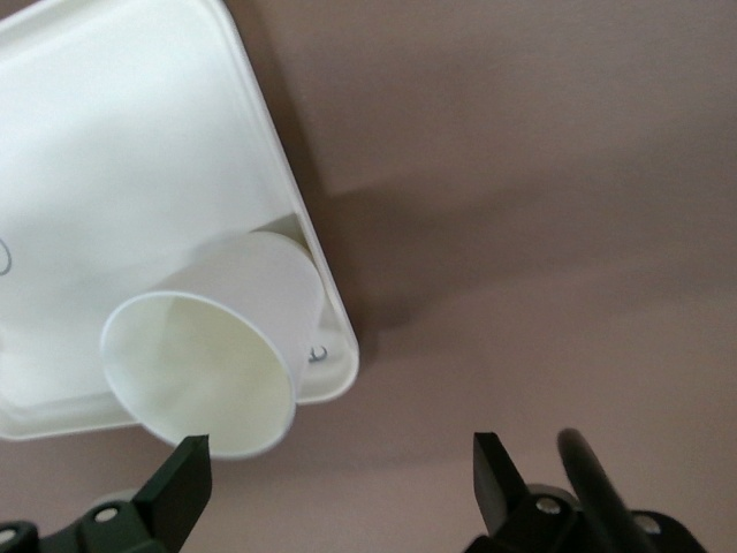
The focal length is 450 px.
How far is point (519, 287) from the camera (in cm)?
21.8
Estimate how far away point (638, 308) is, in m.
0.213
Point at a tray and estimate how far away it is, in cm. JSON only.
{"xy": [142, 156], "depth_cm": 21.6}
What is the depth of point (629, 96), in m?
0.174
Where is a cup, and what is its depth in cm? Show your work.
Pixel: (188, 377)
Endpoints: (181, 271), (277, 441)
Span in pixels = √((277 − 181)² + (441 − 271)²) = 195 px
True span ≈ 7.5 cm
Distance = focal length × true span ÷ span in pixels = 450 × 7.5 ÷ 195 = 17.3 cm
